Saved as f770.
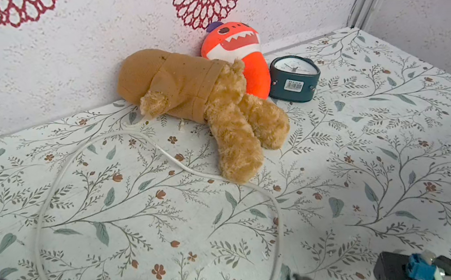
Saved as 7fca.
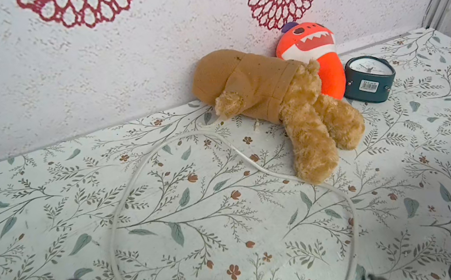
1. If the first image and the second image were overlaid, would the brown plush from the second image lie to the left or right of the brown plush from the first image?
right
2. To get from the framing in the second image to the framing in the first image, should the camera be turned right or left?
right
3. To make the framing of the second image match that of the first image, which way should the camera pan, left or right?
right
